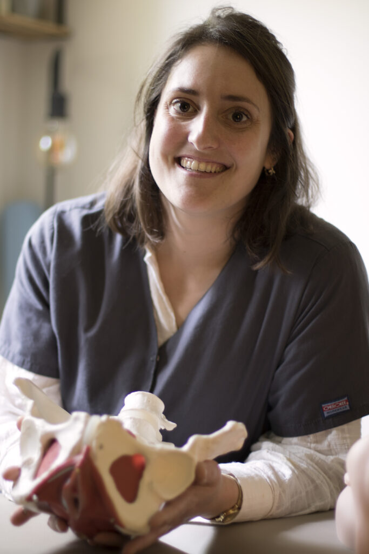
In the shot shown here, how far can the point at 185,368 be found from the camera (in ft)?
3.90

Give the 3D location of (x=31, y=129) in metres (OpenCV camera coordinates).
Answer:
(-0.60, -0.58, 2.59)

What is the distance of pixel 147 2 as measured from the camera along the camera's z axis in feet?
7.38

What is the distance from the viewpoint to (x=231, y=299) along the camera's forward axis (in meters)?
1.21

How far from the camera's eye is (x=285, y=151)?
1274 mm

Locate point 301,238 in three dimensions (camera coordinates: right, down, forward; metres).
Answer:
(0.22, -0.07, 1.25)

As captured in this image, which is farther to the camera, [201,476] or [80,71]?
[80,71]

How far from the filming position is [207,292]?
1235 millimetres

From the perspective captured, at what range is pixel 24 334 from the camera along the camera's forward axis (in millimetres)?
1244

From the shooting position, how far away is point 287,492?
100cm

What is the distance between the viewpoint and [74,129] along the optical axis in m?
2.51

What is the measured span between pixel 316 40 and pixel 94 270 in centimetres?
107

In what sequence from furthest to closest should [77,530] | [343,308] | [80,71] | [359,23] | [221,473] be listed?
[80,71], [359,23], [343,308], [221,473], [77,530]

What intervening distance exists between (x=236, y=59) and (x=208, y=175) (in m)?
0.21

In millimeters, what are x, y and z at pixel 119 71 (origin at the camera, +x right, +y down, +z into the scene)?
(-230, -730, 2334)

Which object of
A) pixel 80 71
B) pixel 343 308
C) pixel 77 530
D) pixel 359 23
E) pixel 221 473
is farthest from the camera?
pixel 80 71

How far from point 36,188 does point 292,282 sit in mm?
1665

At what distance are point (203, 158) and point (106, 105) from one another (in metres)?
1.35

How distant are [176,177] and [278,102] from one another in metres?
0.24

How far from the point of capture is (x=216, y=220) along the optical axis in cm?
125

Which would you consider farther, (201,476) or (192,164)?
(192,164)

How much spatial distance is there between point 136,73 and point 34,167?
60 centimetres

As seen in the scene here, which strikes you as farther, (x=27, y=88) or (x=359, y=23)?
(x=27, y=88)
